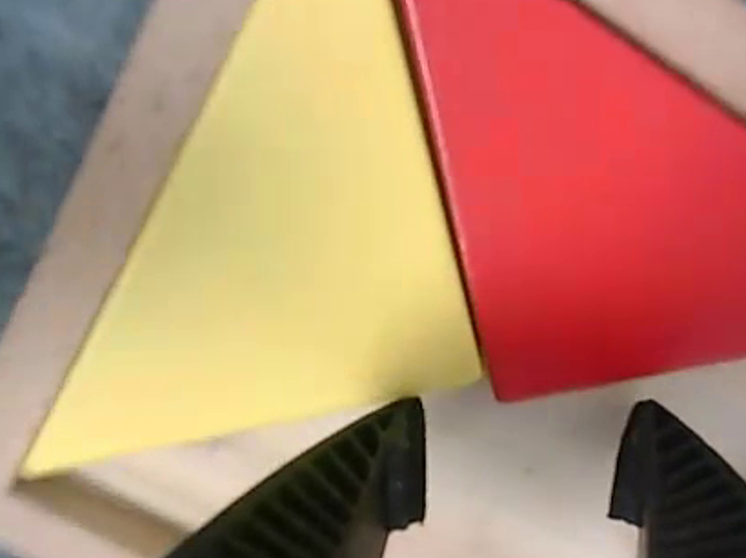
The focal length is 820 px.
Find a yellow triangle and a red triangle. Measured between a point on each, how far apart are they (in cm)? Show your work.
Yellow triangle: pixel (288, 284), depth ≈ 13.0 cm
Red triangle: pixel (639, 237), depth ≈ 12.5 cm
Difference across the image ≈ 5.5 cm
Depth difference = 13.0 − 12.5 = 0.5 cm
Total distance = √(difference across the image² + depth difference²) = √(5.5² + 0.5²) = 5.5 cm
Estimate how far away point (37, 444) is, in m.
0.140
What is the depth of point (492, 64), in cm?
11.8
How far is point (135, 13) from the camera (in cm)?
12.5
